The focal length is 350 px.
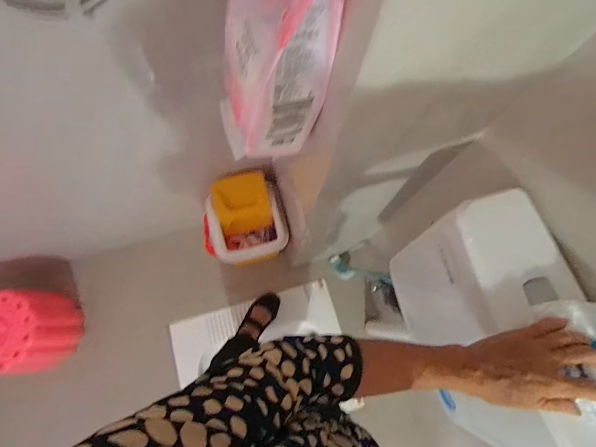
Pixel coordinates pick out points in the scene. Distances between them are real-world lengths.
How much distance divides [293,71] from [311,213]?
0.878m

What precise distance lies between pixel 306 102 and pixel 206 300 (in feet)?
3.307

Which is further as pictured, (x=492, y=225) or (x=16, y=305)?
(x=16, y=305)

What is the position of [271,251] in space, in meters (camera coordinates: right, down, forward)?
(-0.081, 0.081, 1.030)

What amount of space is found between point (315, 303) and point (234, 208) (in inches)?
20.05

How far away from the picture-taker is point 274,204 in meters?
0.989

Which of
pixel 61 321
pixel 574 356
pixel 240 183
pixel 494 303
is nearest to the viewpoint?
pixel 574 356

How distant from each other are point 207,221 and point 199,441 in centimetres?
88.2

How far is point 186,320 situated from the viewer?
124.9 centimetres

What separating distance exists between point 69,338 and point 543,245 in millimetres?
1281

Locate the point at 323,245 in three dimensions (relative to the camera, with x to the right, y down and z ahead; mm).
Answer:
(87, 79, 1267)

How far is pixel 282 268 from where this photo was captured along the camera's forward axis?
1.261 m

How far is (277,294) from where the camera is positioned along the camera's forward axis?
4.133 feet

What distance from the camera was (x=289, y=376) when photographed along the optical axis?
1.048 ft

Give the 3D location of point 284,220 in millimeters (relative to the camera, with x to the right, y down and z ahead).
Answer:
(-42, -10, 1015)

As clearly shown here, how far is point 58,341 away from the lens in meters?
1.066

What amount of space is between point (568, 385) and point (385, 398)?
1015 mm

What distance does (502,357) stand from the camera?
0.385 meters

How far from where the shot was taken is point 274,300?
1.258 m

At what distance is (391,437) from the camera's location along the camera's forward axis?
1.236 m

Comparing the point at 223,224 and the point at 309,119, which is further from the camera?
the point at 223,224

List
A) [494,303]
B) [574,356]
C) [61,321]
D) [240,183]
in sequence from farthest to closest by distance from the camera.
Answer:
1. [61,321]
2. [240,183]
3. [494,303]
4. [574,356]
